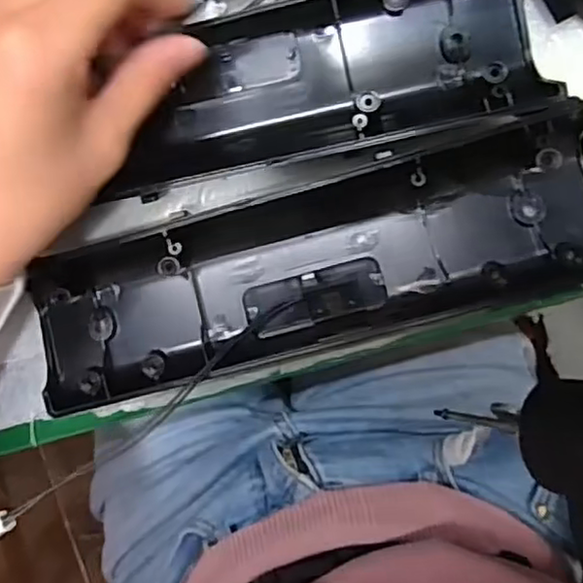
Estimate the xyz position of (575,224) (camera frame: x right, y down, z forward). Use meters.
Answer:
(0.116, -0.030, 0.276)

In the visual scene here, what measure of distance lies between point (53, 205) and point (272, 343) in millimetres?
122

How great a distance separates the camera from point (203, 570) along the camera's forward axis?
414 mm

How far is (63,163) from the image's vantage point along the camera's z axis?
19.6 centimetres

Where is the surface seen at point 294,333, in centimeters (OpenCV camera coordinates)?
(0.0, 1.6, 29.0)

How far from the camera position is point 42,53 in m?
0.172

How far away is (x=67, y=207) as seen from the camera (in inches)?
8.14

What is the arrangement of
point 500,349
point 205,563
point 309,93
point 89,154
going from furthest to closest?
point 500,349, point 205,563, point 309,93, point 89,154

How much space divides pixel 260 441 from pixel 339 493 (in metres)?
0.078

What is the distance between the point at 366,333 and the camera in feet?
0.968

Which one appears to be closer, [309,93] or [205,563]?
[309,93]

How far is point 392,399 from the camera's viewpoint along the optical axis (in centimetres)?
48.2

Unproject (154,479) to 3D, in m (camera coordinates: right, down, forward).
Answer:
(-0.103, 0.134, 0.497)

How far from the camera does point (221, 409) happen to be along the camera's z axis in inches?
20.70

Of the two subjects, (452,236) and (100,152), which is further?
(452,236)

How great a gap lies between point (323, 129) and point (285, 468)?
0.231 m

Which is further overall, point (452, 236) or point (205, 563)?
point (205, 563)

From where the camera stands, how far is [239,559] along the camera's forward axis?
406 mm

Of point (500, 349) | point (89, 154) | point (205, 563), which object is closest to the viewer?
point (89, 154)

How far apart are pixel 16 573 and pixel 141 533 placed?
32.0 cm

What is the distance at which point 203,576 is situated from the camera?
412 millimetres

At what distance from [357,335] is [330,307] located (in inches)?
0.83
